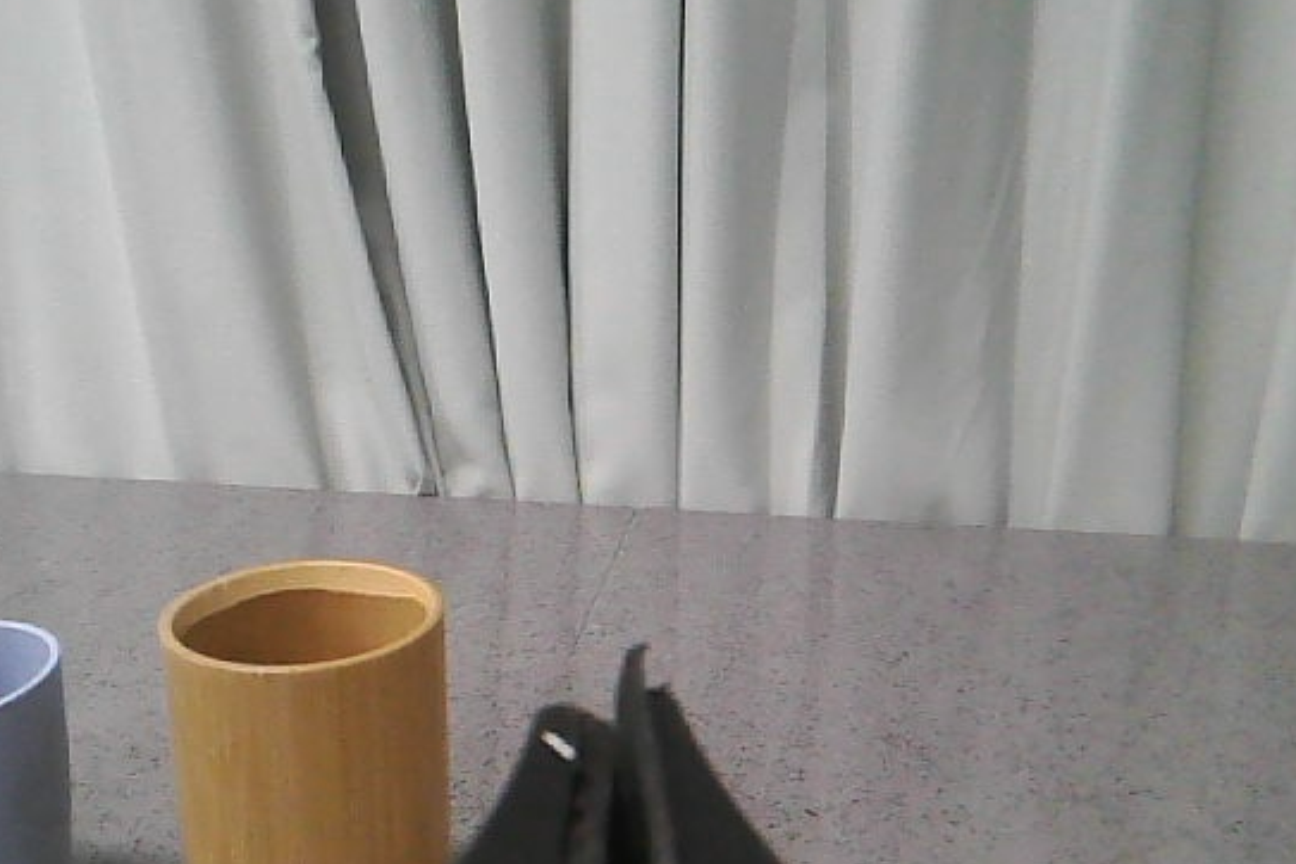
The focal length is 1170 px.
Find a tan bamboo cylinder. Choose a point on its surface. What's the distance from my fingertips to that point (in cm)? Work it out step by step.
Where the fingertips would meet: at (616, 791), depth ≈ 11.7 cm
Tan bamboo cylinder: at (273, 712), depth ≈ 31.4 cm
Ahead = object depth - fingertip depth = 31.4 - 11.7 = 19.7 cm
Right of the fingertips ≈ -8.6 cm
Down from the fingertips ≈ 3.3 cm
Distance = sqrt(ahead^2 + right^2 + down^2) = sqrt(19.7^2 + (-8.6)^2 + 3.3^2) = 21.7 cm
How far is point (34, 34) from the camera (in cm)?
82.7
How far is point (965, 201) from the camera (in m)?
0.749
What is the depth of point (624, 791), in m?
0.095
